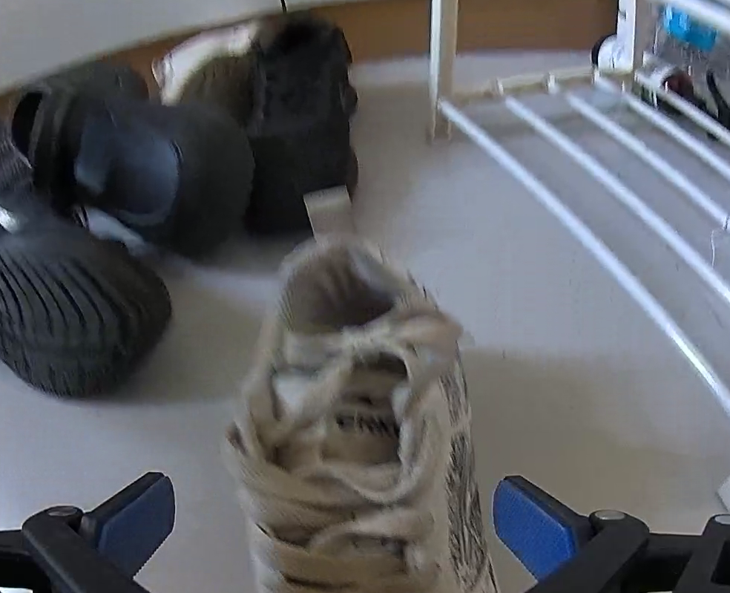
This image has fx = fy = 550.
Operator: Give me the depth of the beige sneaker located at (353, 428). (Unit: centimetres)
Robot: approx. 17.0 cm
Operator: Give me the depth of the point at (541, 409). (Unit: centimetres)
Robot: approx. 29.0 cm
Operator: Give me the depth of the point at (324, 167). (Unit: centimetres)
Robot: approx. 39.5 cm
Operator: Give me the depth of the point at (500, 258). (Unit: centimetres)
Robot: approx. 38.3 cm
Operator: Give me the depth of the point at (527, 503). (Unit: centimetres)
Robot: approx. 10.8 cm
